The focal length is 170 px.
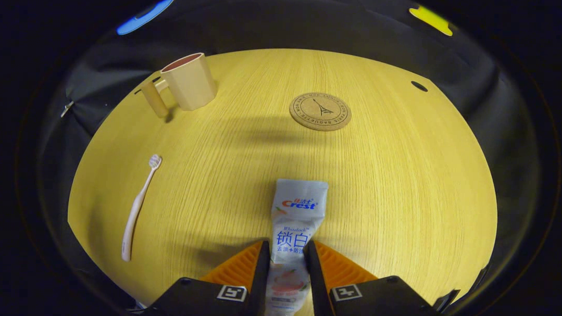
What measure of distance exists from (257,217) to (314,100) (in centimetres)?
21.6

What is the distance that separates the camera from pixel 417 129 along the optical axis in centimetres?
22.1

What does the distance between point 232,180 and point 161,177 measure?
0.365ft

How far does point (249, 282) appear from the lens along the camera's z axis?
0.237ft

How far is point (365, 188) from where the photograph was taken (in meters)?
0.169

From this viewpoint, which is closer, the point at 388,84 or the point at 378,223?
the point at 378,223

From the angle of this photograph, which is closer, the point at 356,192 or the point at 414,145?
the point at 356,192

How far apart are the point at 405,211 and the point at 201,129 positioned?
305 millimetres

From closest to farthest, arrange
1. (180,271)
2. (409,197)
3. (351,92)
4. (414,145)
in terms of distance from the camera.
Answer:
(180,271)
(409,197)
(414,145)
(351,92)

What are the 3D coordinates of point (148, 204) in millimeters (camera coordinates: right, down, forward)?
(-182, 65, 166)

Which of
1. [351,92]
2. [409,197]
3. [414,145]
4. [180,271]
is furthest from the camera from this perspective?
[351,92]

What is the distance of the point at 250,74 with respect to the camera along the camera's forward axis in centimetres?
32.8

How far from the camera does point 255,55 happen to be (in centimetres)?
40.5

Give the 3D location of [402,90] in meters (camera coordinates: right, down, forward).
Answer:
(0.287, -0.194, 0.295)

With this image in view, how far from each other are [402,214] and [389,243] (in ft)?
0.140

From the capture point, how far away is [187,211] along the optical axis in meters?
0.162

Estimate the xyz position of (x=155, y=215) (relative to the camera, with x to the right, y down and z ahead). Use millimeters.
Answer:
(-163, 77, 158)

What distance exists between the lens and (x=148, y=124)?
260mm

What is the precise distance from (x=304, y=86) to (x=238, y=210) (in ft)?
0.856

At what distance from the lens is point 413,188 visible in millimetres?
163

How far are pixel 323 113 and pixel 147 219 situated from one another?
301 mm

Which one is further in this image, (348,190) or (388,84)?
(388,84)

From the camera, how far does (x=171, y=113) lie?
0.268 metres
